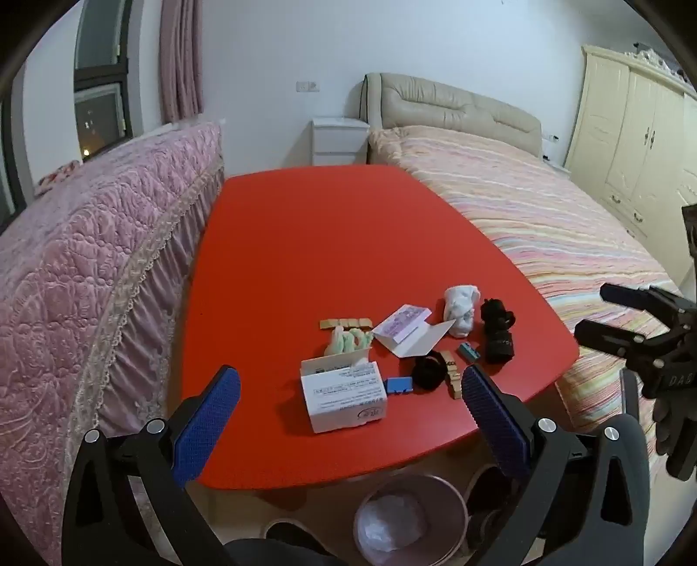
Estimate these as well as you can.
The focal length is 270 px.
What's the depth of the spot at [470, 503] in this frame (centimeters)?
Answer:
Around 46.2 cm.
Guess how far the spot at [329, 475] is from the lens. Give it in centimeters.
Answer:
Depth: 18.5 cm.
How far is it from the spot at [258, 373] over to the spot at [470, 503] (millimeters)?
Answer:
They're about 623 mm apart.
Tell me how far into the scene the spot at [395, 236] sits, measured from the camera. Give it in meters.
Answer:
0.449 m, roughly.
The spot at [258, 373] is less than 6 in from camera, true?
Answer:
No.
